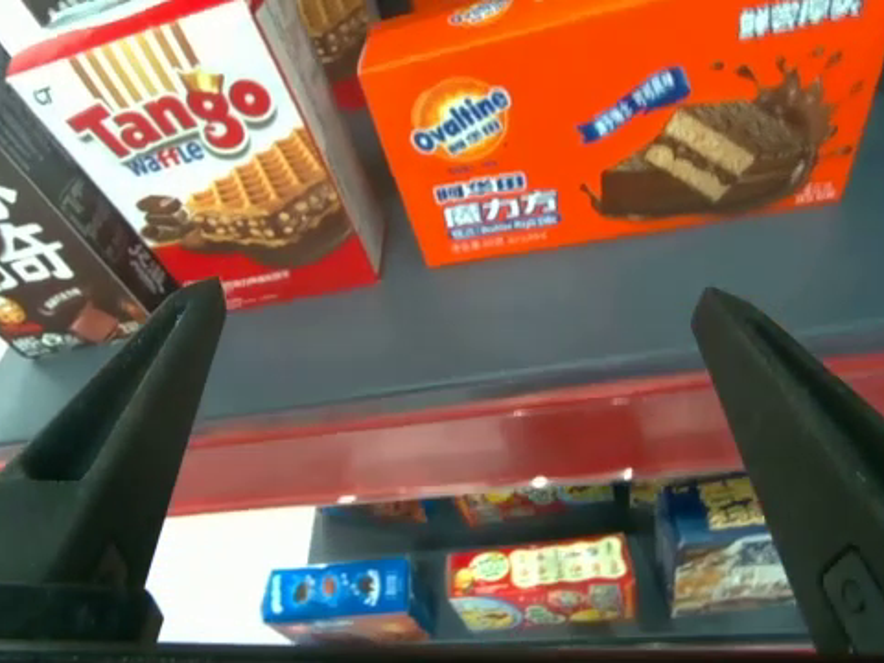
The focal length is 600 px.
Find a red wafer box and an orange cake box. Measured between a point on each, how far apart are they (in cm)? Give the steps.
Red wafer box: at (220, 157), depth ≈ 23.2 cm
Orange cake box: at (632, 122), depth ≈ 21.7 cm
Gap across the image ≈ 15.5 cm
Depth gap = 23.2 - 21.7 = 1.5 cm
Distance = √(gap across the image² + depth gap²) = √(15.5² + 1.5²) = 15.6 cm
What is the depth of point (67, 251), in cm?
26.4
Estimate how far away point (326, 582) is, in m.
0.544
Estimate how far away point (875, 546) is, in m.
0.075
